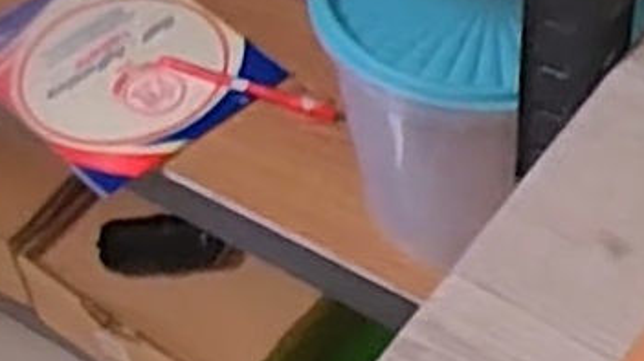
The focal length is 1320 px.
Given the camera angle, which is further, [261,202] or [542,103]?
[261,202]

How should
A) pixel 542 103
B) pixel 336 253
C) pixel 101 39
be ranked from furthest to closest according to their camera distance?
1. pixel 101 39
2. pixel 336 253
3. pixel 542 103

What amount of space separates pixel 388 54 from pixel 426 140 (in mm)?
107

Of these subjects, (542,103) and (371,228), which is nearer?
(542,103)

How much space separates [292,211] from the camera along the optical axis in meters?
0.893

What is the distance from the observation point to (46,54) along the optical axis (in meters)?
0.987

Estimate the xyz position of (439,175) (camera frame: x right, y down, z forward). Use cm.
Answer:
(7.4, -0.4, 83.5)

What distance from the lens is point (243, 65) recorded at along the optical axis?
0.990 meters

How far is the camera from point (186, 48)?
0.995 m

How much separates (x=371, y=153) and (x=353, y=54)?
0.428 ft

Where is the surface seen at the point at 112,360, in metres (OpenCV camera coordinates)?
(-0.181, 0.155, 1.155)

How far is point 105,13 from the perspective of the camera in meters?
1.015

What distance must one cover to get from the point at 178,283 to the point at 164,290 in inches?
0.57

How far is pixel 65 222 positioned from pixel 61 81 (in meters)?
0.257

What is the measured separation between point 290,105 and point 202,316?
0.293 meters

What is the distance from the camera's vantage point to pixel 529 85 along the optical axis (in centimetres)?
62.8

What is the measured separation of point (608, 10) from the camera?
582 millimetres

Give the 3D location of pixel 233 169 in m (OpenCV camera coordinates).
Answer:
(-0.061, -0.008, 0.918)

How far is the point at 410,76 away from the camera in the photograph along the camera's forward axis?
72.7 cm

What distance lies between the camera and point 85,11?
3.340 feet

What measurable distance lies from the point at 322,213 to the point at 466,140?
4.77 inches

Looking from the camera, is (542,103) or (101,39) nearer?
(542,103)

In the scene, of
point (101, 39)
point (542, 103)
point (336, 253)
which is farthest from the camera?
point (101, 39)
